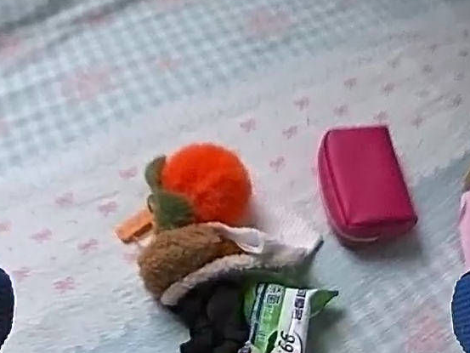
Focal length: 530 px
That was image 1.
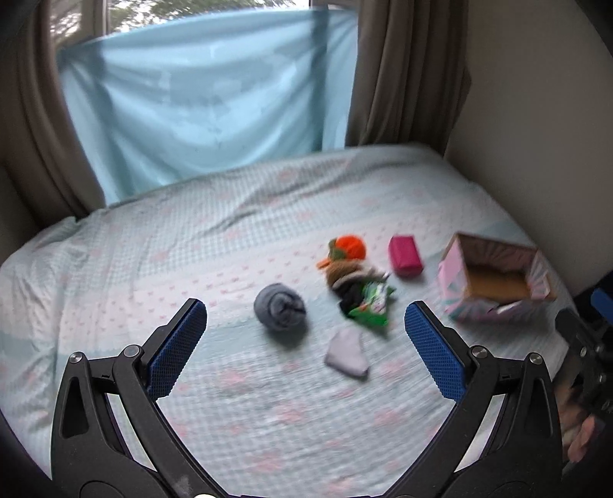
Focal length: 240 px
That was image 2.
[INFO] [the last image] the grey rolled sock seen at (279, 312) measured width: 87 millimeters.
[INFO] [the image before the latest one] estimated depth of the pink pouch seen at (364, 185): 421 millimeters.
